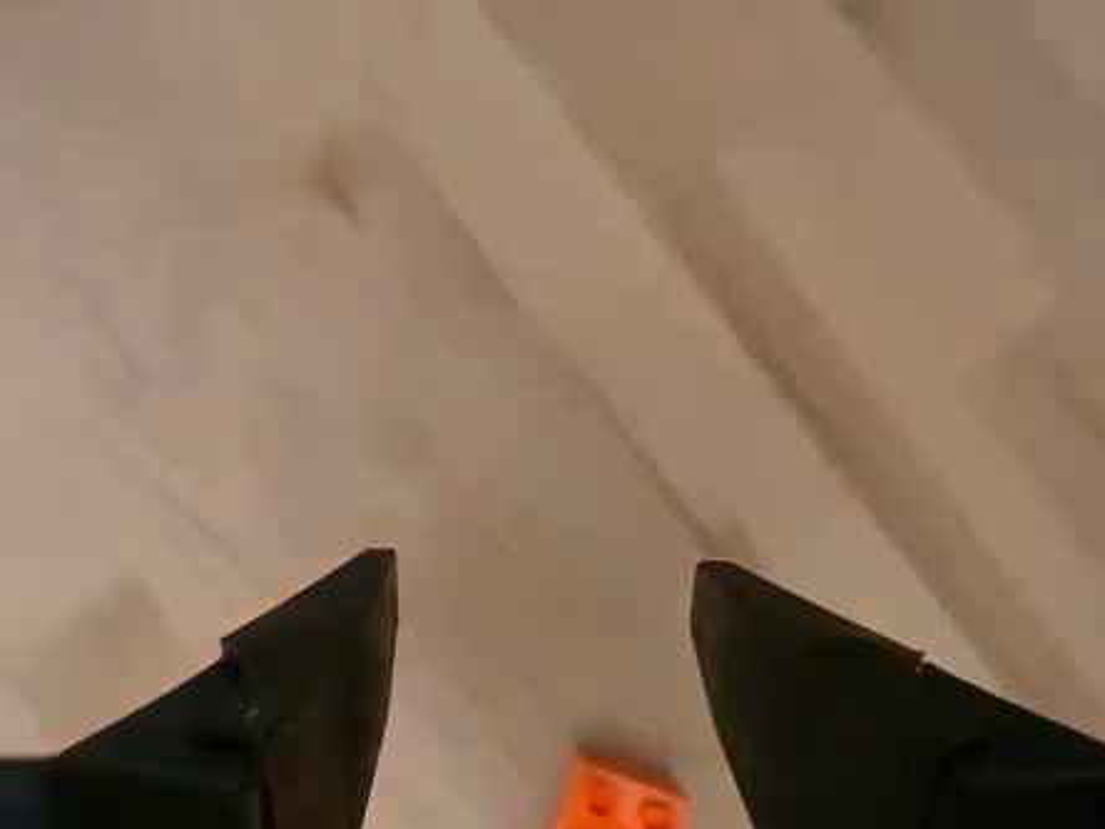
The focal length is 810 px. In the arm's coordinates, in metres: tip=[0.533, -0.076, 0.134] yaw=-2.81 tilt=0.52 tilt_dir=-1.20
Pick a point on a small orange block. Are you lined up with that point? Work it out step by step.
Small orange block: pixel (618, 820)
Where the gripper would land: (532, 594)
Error right in the picture ≈ 0.022 m
Error up in the picture ≈ -0.059 m
Picture right, in the arm's axes = (cos(yaw), sin(yaw)) = (cos(-2.81), sin(-2.81)) = (-0.946, -0.326)
Picture up, in the arm's axes = (-sin(yaw), cos(yaw)) = (0.326, -0.946)
Move = error right · picture right + error up · picture up = 0.022 · (-0.946, -0.326) + (-0.059) · (0.326, -0.946) = (-0.040, 0.049) m
Goal = tip + move = (0.533, -0.076) + (-0.040, 0.049) = (0.493, -0.027) m
Length of the move = √((-0.040)² + 0.049²) = 0.063 m
Lined up (within 0.02 m)? 0.063 ≥ 0.02, so no
